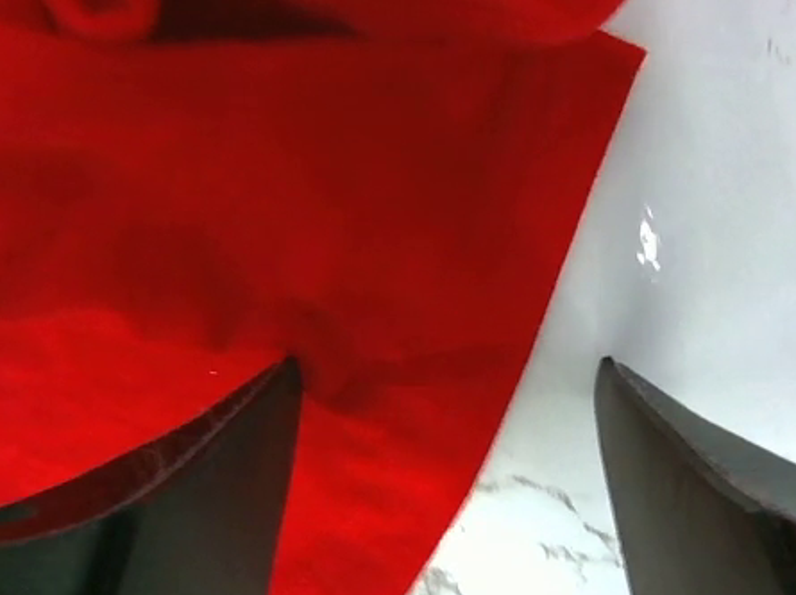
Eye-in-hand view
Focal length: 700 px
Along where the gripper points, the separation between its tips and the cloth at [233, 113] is two centimetres.
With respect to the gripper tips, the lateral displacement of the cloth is four centimetres to the left.
